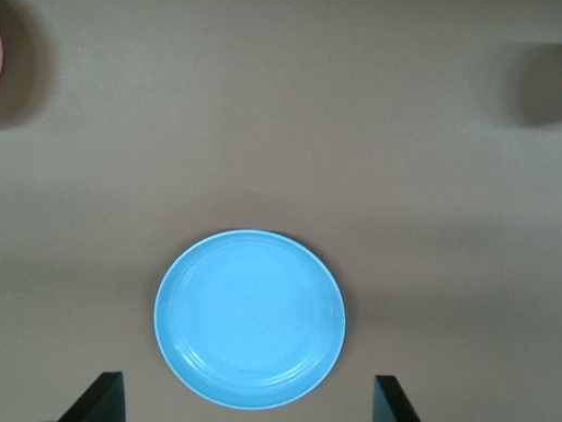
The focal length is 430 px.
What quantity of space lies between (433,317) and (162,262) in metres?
0.295

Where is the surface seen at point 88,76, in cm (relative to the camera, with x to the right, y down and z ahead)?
(-19.1, -13.3, 42.5)

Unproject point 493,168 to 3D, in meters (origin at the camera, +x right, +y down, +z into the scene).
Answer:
(0.212, -0.042, 0.422)

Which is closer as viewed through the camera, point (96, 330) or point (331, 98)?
point (331, 98)

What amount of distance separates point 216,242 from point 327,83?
19.1cm

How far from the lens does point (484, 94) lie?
413mm

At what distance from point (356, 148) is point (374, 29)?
0.112 metres

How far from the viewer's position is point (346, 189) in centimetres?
43.1

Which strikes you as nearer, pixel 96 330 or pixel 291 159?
pixel 291 159

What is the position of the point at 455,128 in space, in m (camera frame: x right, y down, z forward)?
(0.171, -0.080, 0.418)

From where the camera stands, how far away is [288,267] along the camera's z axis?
0.439 m

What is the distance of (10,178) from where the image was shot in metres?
0.443

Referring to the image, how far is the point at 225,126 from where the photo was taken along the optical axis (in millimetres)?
427

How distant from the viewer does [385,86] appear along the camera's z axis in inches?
16.34

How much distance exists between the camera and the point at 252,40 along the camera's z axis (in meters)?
0.414

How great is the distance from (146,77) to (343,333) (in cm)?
32.6

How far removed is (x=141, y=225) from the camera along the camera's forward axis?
445 mm

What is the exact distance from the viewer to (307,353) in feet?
1.481

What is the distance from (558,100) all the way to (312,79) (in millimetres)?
238

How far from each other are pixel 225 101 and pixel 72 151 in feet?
0.545

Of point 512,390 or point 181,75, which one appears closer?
point 181,75
